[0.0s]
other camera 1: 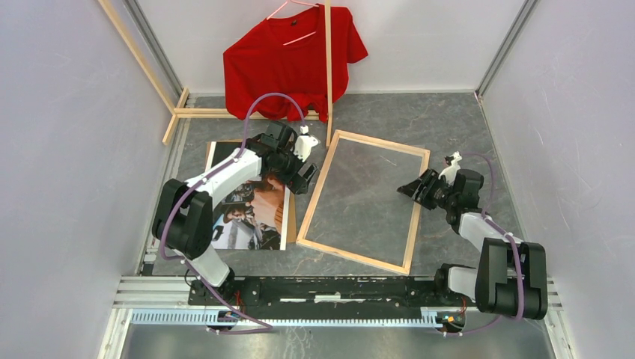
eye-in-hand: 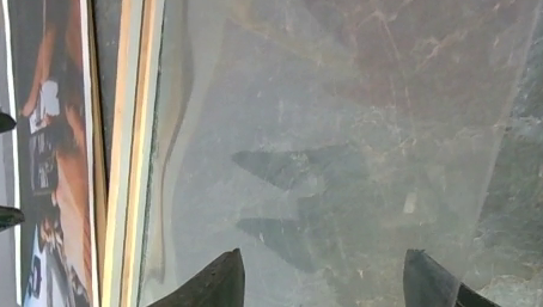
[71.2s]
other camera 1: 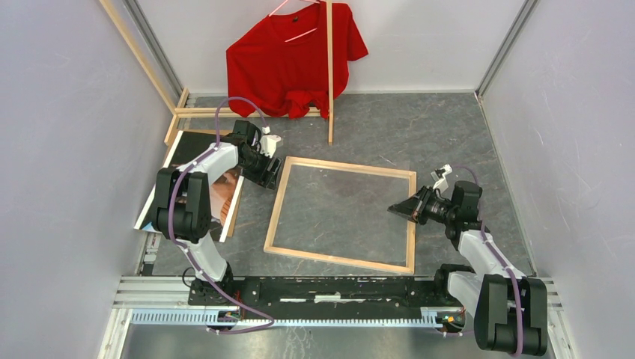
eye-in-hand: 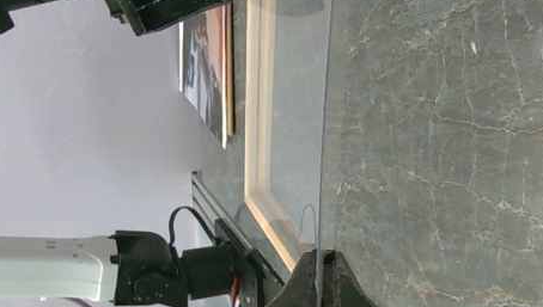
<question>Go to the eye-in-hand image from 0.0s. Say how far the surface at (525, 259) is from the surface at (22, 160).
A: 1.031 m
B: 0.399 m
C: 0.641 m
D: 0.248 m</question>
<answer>C</answer>
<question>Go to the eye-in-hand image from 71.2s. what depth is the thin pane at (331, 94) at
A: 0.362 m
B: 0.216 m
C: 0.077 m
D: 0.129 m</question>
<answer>A</answer>
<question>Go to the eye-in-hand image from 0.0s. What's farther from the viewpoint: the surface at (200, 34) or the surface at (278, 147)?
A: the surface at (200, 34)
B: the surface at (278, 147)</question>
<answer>A</answer>
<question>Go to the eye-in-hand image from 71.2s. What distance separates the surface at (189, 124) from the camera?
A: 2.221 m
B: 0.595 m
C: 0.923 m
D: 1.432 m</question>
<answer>C</answer>
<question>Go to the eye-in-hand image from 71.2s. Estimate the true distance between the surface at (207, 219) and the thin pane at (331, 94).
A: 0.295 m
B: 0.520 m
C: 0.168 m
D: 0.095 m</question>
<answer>B</answer>
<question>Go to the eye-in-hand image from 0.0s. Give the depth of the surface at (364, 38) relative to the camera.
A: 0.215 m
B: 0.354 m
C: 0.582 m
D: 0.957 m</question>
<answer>A</answer>
